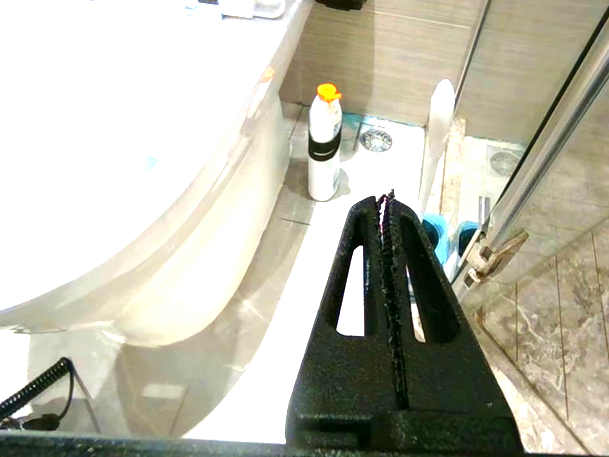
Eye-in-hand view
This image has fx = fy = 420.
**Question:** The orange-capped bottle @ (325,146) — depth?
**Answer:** 785 millimeters

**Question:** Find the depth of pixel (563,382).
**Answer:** 684 millimeters

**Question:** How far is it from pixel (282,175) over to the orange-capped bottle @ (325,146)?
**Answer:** 182 millimeters

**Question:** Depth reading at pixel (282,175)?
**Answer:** 942 millimeters

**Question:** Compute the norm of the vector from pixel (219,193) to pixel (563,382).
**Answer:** 644 millimeters

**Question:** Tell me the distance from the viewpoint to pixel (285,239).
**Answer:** 872 millimeters

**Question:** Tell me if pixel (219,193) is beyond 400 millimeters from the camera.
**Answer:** Yes

